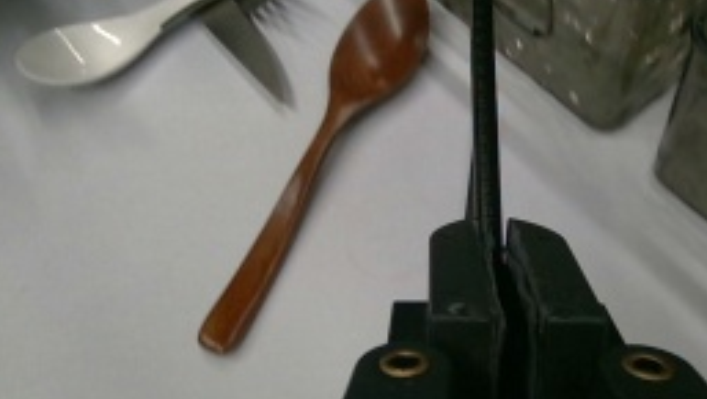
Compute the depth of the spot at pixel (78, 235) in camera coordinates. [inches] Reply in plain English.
11.0in.
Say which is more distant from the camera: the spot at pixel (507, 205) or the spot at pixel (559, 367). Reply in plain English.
The spot at pixel (507, 205) is deeper.
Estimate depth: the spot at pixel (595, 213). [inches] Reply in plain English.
Roughly 8.5in.
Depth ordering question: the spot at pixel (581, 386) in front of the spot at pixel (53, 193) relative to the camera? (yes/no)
yes
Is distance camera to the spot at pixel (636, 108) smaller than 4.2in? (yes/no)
no
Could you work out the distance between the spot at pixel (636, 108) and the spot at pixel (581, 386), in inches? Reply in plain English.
~7.6in
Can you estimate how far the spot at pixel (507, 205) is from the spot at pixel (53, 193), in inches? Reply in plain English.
My estimate is 8.2in.
